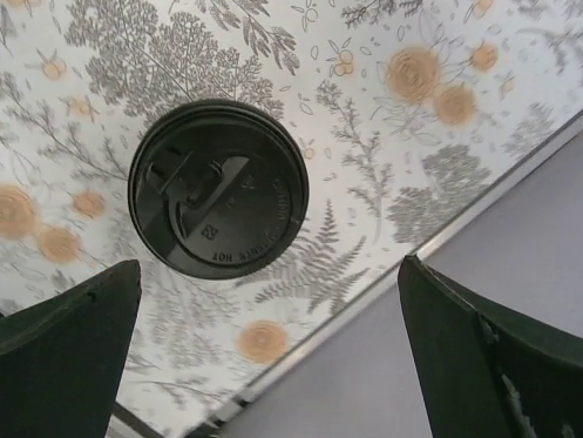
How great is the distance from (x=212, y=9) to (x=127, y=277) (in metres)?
0.22

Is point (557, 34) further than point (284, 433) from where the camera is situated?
No

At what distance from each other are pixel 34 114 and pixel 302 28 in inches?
7.41

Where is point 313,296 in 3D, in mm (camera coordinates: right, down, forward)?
(18, 63, 378)

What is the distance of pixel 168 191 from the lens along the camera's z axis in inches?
8.31

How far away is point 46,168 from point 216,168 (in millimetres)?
166

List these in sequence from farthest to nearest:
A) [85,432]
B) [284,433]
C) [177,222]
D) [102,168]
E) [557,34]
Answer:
[284,433]
[557,34]
[102,168]
[177,222]
[85,432]

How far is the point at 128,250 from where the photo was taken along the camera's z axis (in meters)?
0.34

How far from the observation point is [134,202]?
8.41 inches

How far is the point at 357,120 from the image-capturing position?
0.34 meters

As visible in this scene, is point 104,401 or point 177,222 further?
point 177,222

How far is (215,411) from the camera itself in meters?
0.40

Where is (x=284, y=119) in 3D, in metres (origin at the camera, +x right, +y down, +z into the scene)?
(-0.005, -0.071, 0.327)

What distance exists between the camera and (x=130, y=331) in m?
0.14

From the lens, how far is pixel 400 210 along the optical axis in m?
0.37

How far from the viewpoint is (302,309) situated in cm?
37.9

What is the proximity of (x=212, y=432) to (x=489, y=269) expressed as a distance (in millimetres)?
284

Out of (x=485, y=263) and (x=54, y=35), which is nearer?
(x=54, y=35)

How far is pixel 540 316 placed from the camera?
306mm

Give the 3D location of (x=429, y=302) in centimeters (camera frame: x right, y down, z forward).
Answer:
(3.6, 2.2, 12.3)

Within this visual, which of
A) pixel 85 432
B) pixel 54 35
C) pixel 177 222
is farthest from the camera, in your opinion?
pixel 54 35

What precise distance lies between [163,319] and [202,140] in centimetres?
20.2
